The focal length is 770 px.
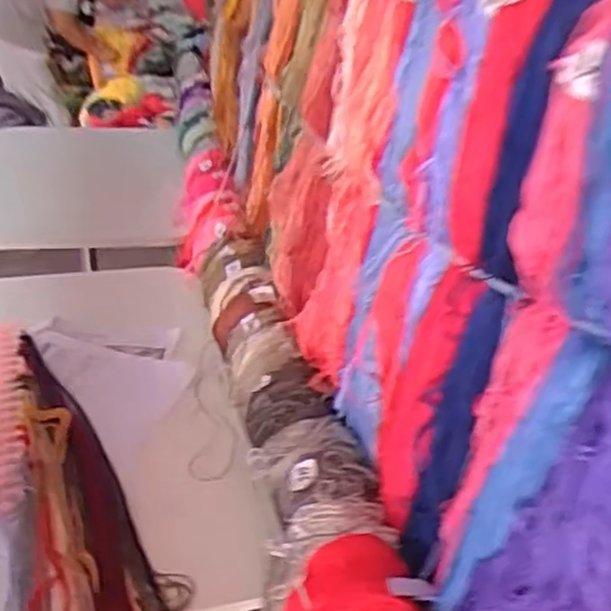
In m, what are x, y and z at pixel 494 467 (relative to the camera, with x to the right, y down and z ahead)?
(0.098, 0.084, 0.393)

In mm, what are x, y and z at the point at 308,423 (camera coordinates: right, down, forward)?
(2, 92, 596)

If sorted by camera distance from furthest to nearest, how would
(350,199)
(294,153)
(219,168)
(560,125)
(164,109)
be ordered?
(164,109), (219,168), (294,153), (350,199), (560,125)

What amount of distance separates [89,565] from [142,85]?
8.058 feet

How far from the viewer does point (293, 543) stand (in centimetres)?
49.4

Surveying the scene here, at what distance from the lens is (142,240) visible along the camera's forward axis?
111.5cm

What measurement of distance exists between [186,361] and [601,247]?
22.82 inches

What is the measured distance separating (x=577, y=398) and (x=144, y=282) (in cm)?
74.5

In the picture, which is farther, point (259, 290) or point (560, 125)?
point (259, 290)

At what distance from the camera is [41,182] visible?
4.459 feet

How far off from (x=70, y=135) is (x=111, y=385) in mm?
845

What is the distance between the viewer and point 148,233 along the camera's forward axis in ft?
3.84

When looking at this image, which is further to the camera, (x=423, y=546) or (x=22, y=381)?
(x=22, y=381)

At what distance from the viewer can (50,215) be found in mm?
1269

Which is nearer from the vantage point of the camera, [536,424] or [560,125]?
[560,125]

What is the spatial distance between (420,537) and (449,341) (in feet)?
0.41

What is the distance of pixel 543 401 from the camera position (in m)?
0.36

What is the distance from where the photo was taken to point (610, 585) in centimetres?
34.1

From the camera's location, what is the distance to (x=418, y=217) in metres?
0.47

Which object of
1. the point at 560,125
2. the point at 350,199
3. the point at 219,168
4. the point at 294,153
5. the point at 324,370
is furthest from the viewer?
the point at 219,168

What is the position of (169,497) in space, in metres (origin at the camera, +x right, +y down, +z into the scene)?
(-0.122, 0.174, 0.689)

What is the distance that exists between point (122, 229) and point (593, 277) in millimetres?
961

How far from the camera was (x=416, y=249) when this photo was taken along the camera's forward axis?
479 millimetres
